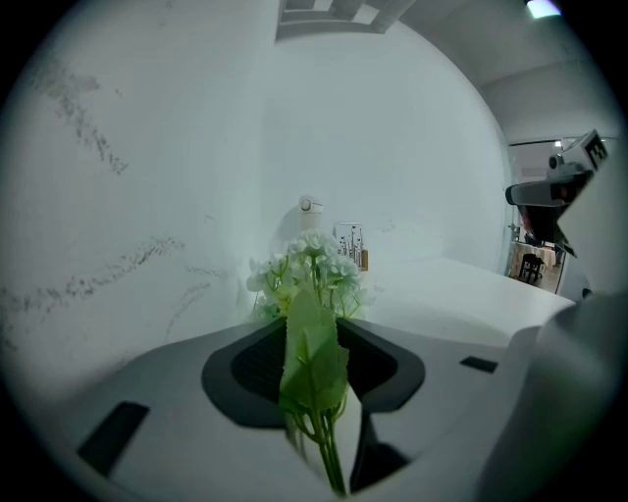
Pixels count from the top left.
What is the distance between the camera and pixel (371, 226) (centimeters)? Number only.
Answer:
46.5
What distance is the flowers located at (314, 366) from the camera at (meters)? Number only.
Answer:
0.083
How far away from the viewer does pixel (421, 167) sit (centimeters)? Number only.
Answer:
47.2
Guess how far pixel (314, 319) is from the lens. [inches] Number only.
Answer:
3.8
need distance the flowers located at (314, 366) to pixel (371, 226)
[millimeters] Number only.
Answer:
452
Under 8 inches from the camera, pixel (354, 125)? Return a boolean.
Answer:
False
